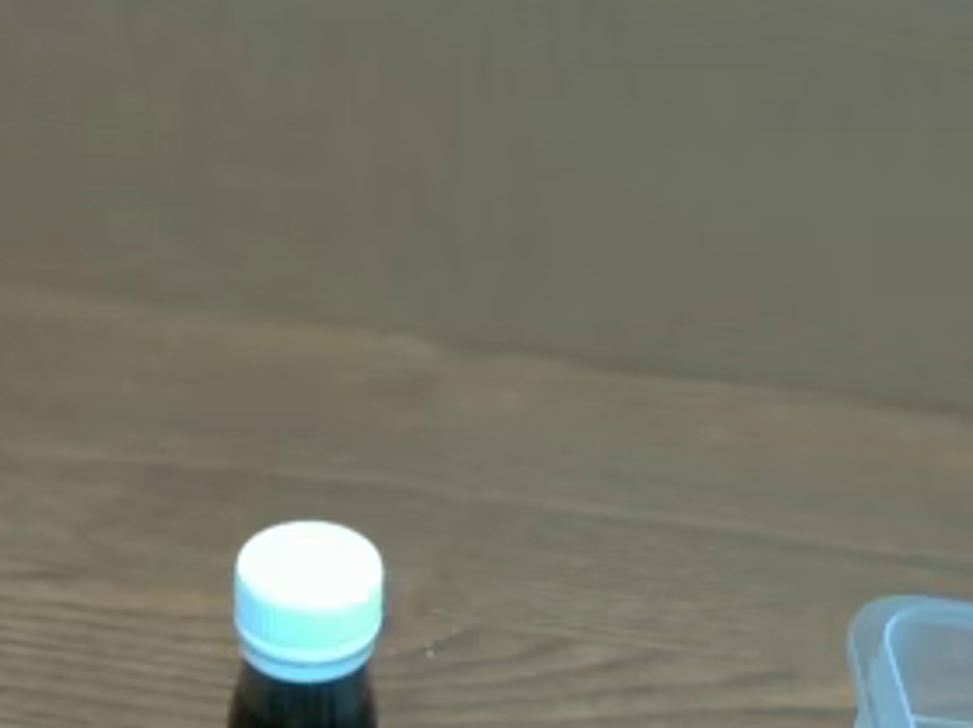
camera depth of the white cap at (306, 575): 9 inches
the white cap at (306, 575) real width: 1 inch
